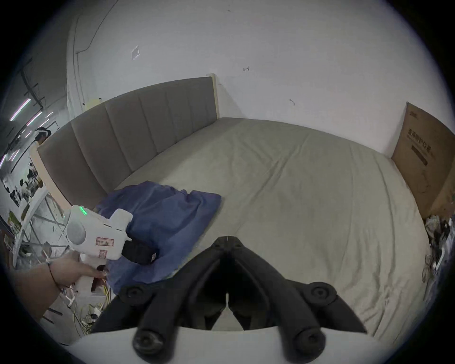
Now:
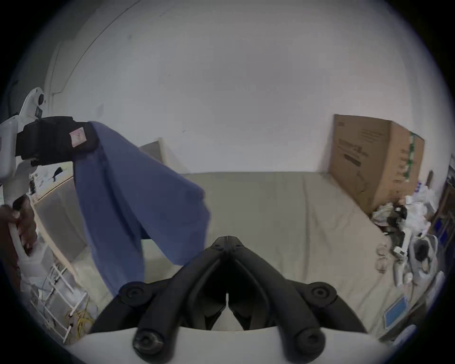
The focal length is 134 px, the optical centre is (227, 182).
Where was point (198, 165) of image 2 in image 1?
[257, 110]
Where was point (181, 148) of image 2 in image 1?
[239, 87]
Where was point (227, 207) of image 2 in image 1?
[309, 162]
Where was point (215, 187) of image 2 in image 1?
[284, 136]
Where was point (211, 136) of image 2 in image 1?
[280, 79]
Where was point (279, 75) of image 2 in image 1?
out of view
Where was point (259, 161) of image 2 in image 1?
[330, 122]
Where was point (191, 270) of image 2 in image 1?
on the gripper
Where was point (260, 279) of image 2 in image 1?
on the gripper
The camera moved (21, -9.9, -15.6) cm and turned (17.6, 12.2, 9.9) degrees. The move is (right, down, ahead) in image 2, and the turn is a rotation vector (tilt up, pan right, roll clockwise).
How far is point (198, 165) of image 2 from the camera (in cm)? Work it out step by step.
Match in image 1: (257, 110)
Lens distortion: too large to triangulate
Depth by eye: about 118.9 cm
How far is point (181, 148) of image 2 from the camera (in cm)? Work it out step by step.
Match in image 1: (239, 87)
Lens distortion: too large to triangulate
Depth by eye: about 115.0 cm
